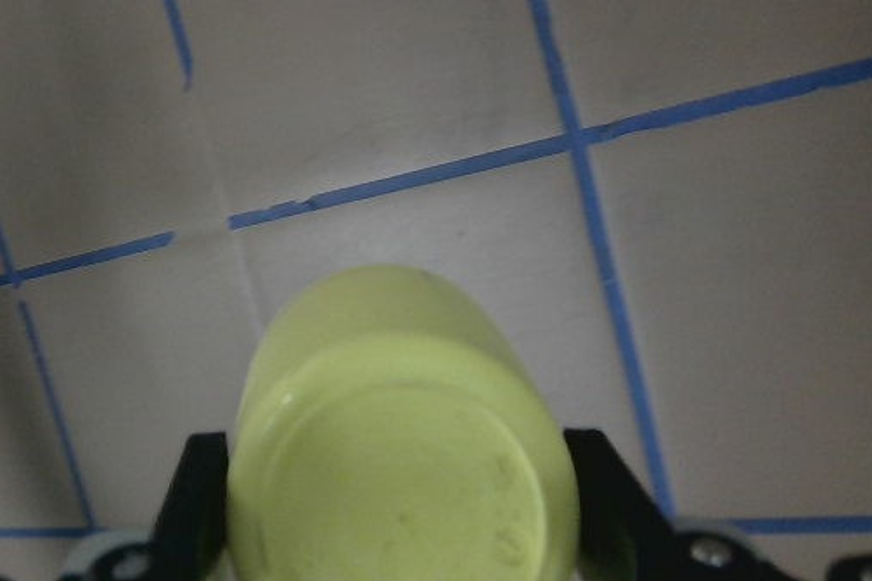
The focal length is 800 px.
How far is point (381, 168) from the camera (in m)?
0.517
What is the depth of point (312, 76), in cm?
52.5
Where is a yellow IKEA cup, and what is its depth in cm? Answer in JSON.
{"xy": [402, 466], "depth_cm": 13.1}
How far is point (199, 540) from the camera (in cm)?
12.1
